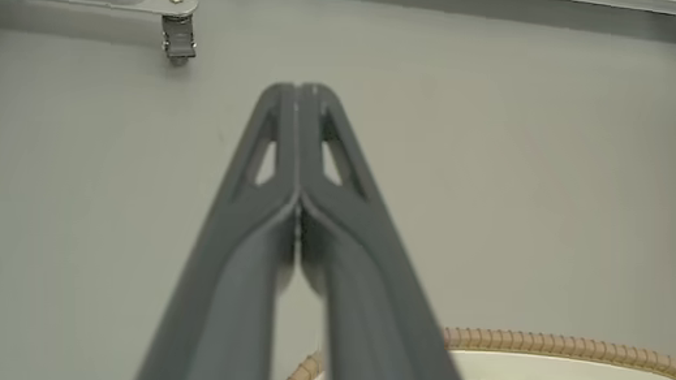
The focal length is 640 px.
the spot at pixel 367,78 distance from viewpoint: 78.2 centimeters
the spot at pixel 431,7 depth (from camera): 89.3 centimeters
the spot at pixel 61,201 camera depth: 60.2 centimeters
